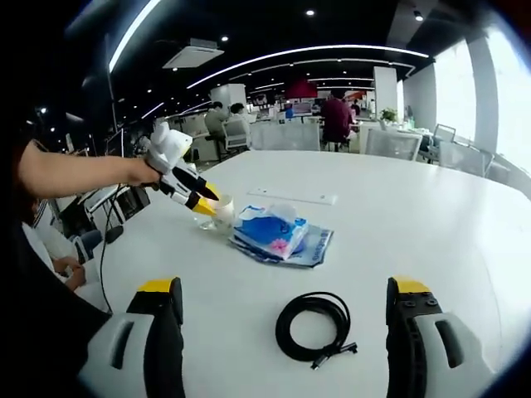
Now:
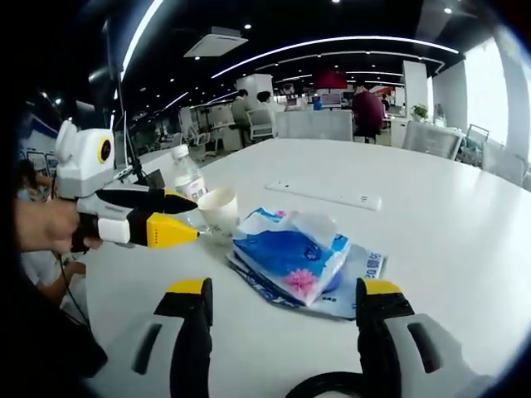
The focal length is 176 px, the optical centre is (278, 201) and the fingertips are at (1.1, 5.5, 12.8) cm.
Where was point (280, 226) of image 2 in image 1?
[264, 214]
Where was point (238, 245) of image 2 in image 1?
[238, 229]
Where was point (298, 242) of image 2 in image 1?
[275, 223]
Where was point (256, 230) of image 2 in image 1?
[249, 217]
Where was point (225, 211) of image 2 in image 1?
[226, 209]
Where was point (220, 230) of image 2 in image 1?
[223, 223]
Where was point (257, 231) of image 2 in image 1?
[250, 218]
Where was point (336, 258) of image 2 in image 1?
[298, 229]
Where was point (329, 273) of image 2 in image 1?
[294, 239]
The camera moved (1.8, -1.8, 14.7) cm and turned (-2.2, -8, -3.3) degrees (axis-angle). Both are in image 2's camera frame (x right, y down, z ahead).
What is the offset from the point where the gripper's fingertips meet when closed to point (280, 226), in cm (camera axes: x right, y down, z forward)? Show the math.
Match in image 1: (264, 214)
Lens distortion: small
Without the rotation = (264, 214) rotated by (2.2, 8, 3.3) degrees = (288, 207)
Shift in y = 207 - 226 = -19 px
Pixels from centre = 207 - 201 = 6 px
Depth = (focal length × move down - pixels from centre × move ahead) / shift = (176 × (-1.8) - 6 × 14.7) / (-19) = (-316.8 - 88.2) / (-19) = -405 / (-19) = 21.3 cm
Right of the camera = (x - centre x) × depth / focal length = (280 - 278) × 21.3 / 176 = 0.2 cm
Down from the camera = (y - centre y) × depth / focal length = (226 - 201) × 21.3 / 176 = 3.0 cm
From the fingertips = (right, down, depth) - fingertips = (0.2, 3.0, 21.3) - (1.1, 5.5, 12.8) = (-0.9, -2.5, 8.5) cm
Between the fingers? no
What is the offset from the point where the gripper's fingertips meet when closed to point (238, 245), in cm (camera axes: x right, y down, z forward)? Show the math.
Match in image 1: (238, 229)
Lens distortion: small
Without the rotation = (238, 229) rotated by (2.2, 8, 3.3) degrees = (262, 220)
Shift in y = 220 - 245 = -25 px
Pixels from centre = 220 - 201 = 19 px
Depth = (focal length × move down - pixels from centre × move ahead) / shift = (176 × (-1.8) - 19 × 14.7) / (-25) = (-316.8 - 279.3) / (-25) = -596.1 / (-25) = 23.8 cm
Right of the camera ≈ -5.7 cm
Down from the camera ≈ 6.2 cm
From the fingertips = (right, down, depth) - fingertips = (-5.7, 6.2, 23.8) - (1.1, 5.5, 12.8) = (-6.8, 0.7, 11.0) cm
Between the fingers? no
